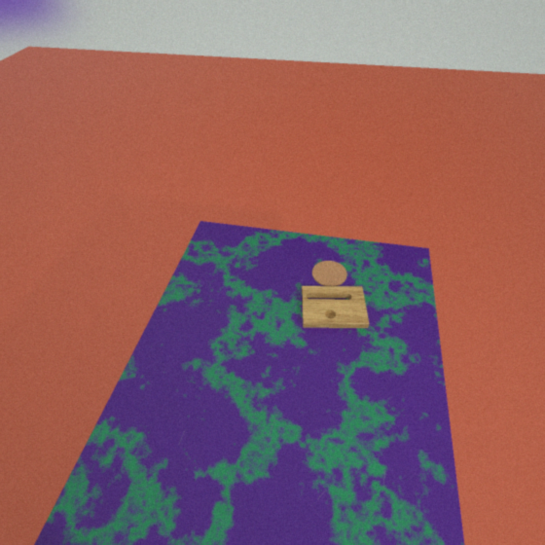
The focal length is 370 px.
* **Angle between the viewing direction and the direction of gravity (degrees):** 43 degrees
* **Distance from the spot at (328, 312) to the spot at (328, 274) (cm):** 12 cm
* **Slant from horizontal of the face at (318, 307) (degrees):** 0 degrees
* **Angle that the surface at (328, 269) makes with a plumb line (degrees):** 90 degrees
